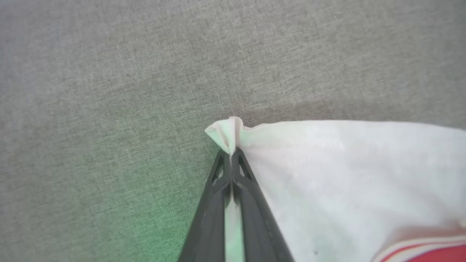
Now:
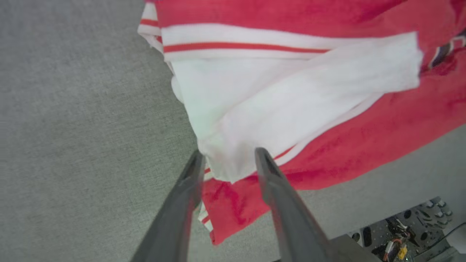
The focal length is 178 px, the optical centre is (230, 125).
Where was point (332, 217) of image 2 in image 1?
out of view
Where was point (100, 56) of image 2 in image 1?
out of view
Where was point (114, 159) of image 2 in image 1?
out of view
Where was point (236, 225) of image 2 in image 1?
out of view
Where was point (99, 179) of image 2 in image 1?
out of view
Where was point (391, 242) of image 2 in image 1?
out of view
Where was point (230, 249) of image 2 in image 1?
out of view
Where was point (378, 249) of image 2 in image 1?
out of view
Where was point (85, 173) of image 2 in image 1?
out of view
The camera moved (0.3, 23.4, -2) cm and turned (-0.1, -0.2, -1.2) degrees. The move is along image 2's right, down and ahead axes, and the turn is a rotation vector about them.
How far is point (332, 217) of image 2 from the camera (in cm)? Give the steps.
Match in image 1: out of view, so can't triangulate
Depth by eye ~ 17.7 cm
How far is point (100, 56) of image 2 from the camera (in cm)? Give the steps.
Match in image 1: out of view, so can't triangulate
Depth by eye ~ 12.9 cm
